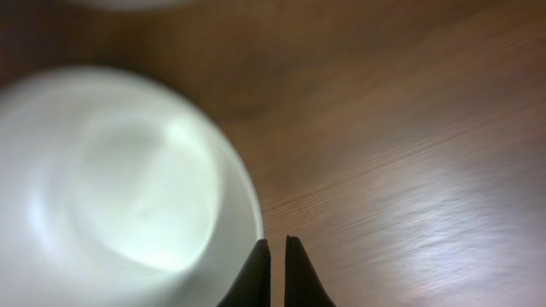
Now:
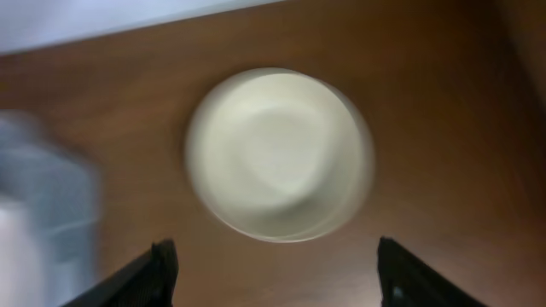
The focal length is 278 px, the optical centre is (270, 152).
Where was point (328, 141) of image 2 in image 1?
out of view
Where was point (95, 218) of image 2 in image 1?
out of view
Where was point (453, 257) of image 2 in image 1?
[496, 12]
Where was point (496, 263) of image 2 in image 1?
out of view
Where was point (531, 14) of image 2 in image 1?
out of view
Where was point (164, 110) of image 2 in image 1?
out of view
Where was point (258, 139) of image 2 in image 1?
out of view
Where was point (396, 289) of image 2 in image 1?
on the gripper
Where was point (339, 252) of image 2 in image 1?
[274, 34]
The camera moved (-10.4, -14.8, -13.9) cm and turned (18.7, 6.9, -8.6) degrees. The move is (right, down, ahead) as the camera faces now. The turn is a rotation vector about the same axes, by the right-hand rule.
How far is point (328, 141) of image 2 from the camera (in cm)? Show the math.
Same point in image 1: out of view, so can't triangulate
Depth ≈ 38.6 cm
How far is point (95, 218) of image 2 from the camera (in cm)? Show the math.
Same point in image 1: out of view, so can't triangulate
Depth ≈ 34.2 cm
